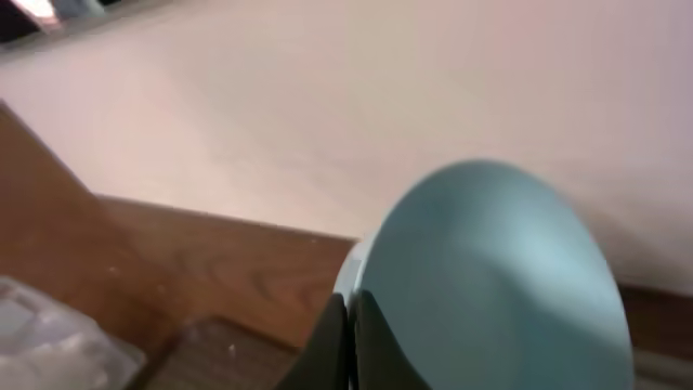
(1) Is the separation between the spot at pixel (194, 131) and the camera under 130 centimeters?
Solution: yes
